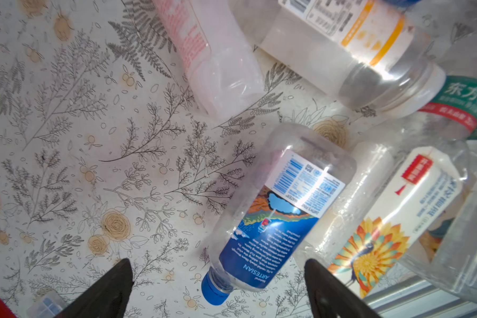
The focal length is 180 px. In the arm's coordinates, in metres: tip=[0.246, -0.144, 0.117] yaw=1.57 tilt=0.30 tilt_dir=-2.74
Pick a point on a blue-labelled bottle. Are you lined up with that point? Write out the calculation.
Blue-labelled bottle: at (302, 170)
Spot straight below the gripper: (229, 195)
Error right in the picture ≈ 0.053 m
Error up in the picture ≈ 0.043 m
Picture right, in the arm's axes = (cos(yaw), sin(yaw)) = (cos(1.57), sin(1.57)) = (0.001, 1.000)
Picture up, in the arm's axes = (-sin(yaw), cos(yaw)) = (-1.000, 0.001)
Move = error right * picture right + error up * picture up = 0.053 * (0.001, 1.000) + 0.043 * (-1.000, 0.001) = (-0.043, 0.053) m
Goal = tip + move = (0.246, -0.144) + (-0.043, 0.053) = (0.203, -0.091) m
Distance to move = sqrt((-0.043)^2 + 0.053^2) = 0.068 m
Lined up (within 0.02 m)? 0.068 >= 0.02, so no
